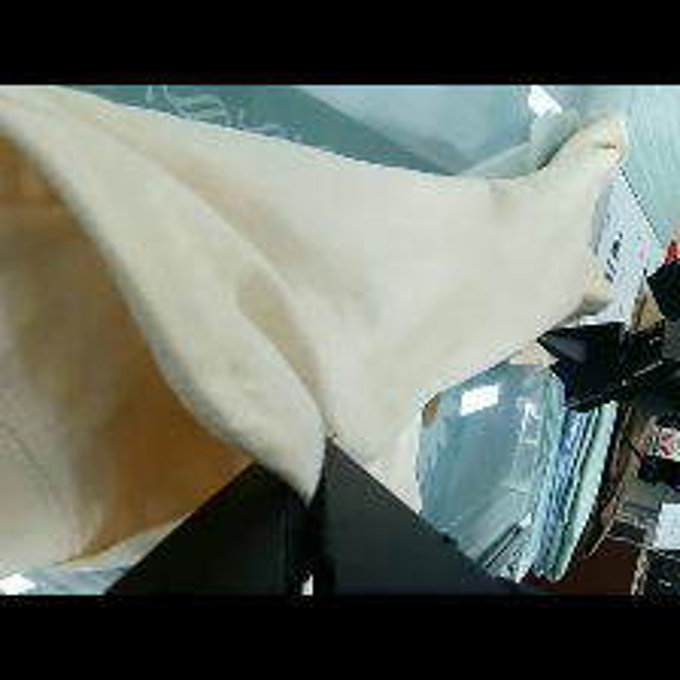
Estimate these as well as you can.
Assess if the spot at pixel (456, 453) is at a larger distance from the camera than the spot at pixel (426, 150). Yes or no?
Yes.
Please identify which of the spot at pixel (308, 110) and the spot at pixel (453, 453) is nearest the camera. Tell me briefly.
The spot at pixel (308, 110), it seems.
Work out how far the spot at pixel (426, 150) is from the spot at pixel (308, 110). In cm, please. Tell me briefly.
approx 11.5cm
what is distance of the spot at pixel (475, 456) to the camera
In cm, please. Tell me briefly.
56.3cm, roughly.
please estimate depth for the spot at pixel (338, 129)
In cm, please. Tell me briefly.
28.7cm from the camera.
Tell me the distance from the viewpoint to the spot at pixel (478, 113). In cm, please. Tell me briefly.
I'd say 41.3cm.
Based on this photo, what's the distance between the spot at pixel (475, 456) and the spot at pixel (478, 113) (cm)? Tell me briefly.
roughly 26.5cm
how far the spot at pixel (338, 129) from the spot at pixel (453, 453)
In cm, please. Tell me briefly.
The distance is about 29.3cm.
